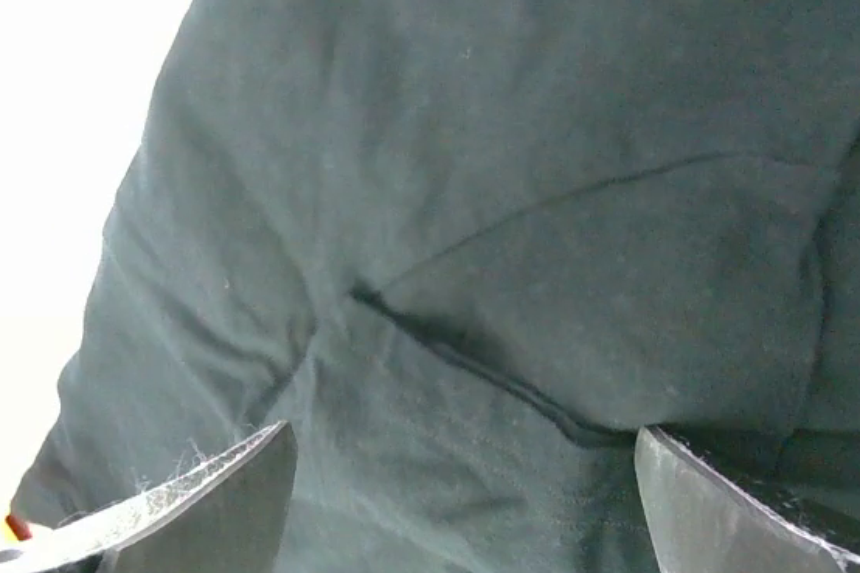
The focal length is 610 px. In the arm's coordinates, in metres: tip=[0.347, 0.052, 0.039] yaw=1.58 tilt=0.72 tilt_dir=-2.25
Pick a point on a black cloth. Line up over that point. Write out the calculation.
Black cloth: at (474, 230)
Going straight down, the gripper lands at: (485, 425)
Error right in the picture ≈ -0.009 m
Error up in the picture ≈ 0.047 m
Picture right, in the arm's axes = (cos(yaw), sin(yaw)) = (cos(1.58), sin(1.58)) = (-0.009, 1.000)
Picture up, in the arm's axes = (-sin(yaw), cos(yaw)) = (-1.000, -0.009)
Move = error right × picture right + error up × picture up = -0.009 × (-0.009, 1.000) + 0.047 × (-1.000, -0.009) = (-0.047, -0.009) m
Target = tip + move = (0.347, 0.052) + (-0.047, -0.009) = (0.300, 0.043) m
Length of the move = √((-0.047)² + (-0.009)²) = 0.048 m
Lined up to begin with (within 0.02 m)? 0.048 ≥ 0.02, so no
